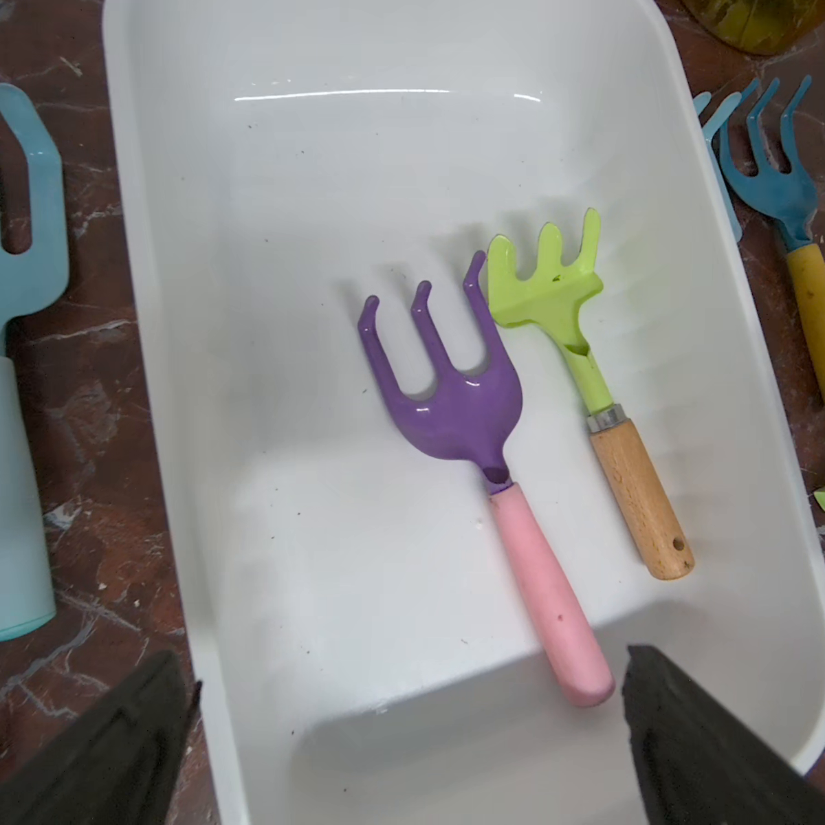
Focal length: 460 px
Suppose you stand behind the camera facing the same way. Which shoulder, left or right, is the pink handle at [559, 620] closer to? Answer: right
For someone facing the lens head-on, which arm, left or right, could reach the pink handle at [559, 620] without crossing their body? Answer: left
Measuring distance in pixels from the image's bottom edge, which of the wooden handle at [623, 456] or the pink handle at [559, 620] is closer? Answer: the pink handle
